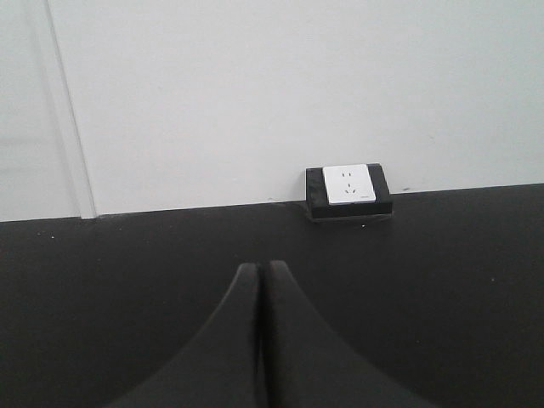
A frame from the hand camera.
Give me the depth of the surface at x=428, y=211. Use cm. Maybe 75.6 centimetres.
What's the as-the-crow-flies distance from the surface at x=428, y=211 to the surface at x=493, y=351? Use cm. It's about 35.1 centimetres.
From the camera, how far is the surface at x=452, y=46? Use cm. It's roughly 74.0 centimetres from the lens.
The surface at x=493, y=351 is how far from the camera? Use cm. Close to 43.4 centimetres.
